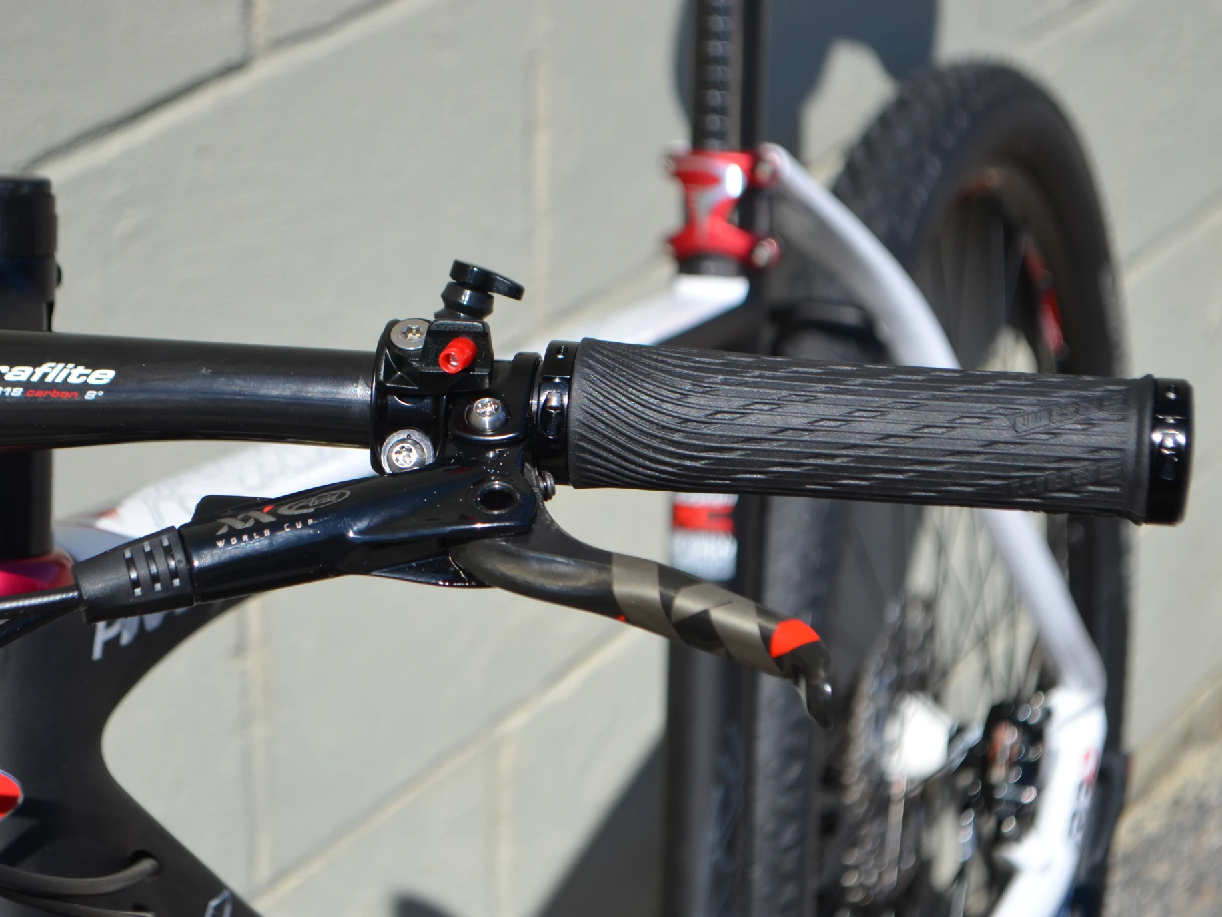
(1) With the gripper opened to 60mm, will the black rubber grip fit between the fingers? Reply YES or NO.
Solution: YES.
(2) Estimate the physical length of the brake lever blade from the picture.
Solution: About 83mm.
(3) What's the physical length of the black rubber grip?
Solution: About 138mm.
(4) The brake lever at [445, 553] length?
Solution: About 161mm.
(5) Could you tell me the width of the brake lever blade?
Solution: About 14mm.
